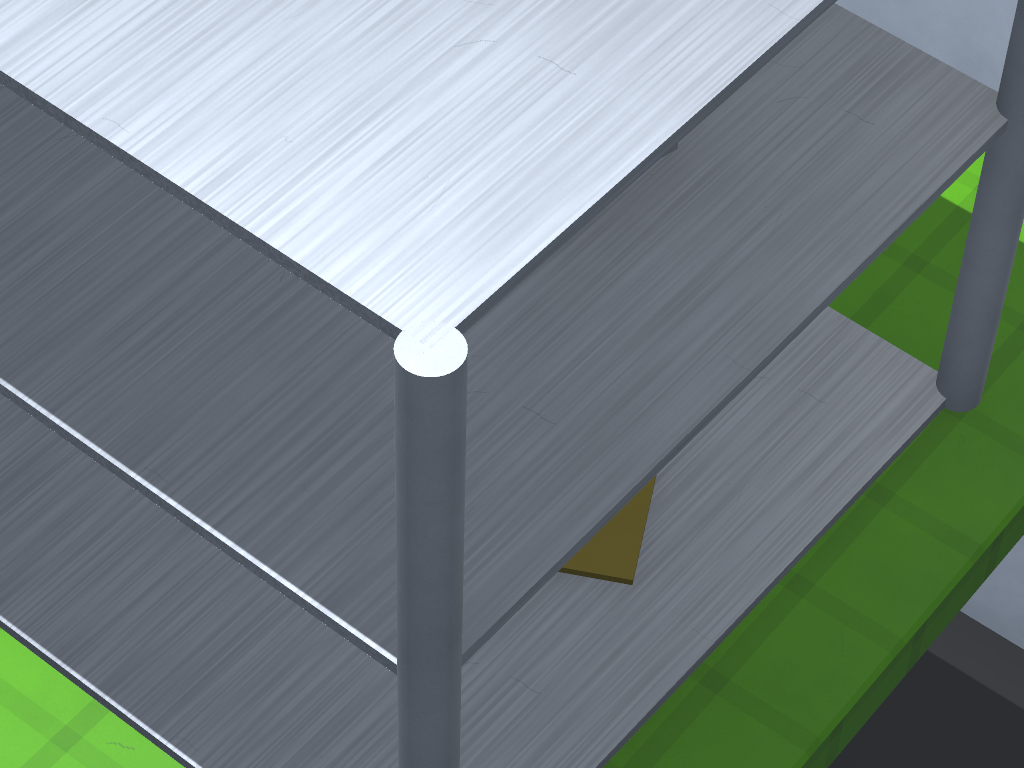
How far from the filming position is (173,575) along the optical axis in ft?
3.257

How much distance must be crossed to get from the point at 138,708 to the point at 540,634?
0.139 metres

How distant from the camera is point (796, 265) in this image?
89.8cm

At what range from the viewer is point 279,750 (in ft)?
3.109

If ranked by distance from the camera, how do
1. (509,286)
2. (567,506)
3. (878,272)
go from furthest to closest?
(878,272) > (567,506) > (509,286)

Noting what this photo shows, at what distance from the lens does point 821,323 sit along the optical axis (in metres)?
1.076

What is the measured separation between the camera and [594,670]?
3.187ft

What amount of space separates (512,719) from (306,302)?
0.557 feet

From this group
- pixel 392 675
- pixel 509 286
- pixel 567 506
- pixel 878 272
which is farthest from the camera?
pixel 878 272

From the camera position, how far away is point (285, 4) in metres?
0.758

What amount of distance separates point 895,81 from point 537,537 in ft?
0.748

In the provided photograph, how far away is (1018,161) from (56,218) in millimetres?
320

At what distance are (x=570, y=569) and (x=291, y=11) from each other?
0.300 metres

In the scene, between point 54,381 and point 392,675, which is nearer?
point 54,381

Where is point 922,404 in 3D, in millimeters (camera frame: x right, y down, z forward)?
(152, 8, 1051)

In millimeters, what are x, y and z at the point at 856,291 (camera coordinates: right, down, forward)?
(132, -36, 1094)

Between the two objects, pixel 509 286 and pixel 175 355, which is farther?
pixel 175 355

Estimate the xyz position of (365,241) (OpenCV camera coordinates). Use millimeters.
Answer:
(-36, -35, 703)

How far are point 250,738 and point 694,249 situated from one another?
0.222 m

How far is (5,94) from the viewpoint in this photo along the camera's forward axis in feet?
3.080

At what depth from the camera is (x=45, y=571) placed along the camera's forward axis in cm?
99.3

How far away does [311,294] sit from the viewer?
88.5 centimetres

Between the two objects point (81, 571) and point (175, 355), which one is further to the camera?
point (81, 571)
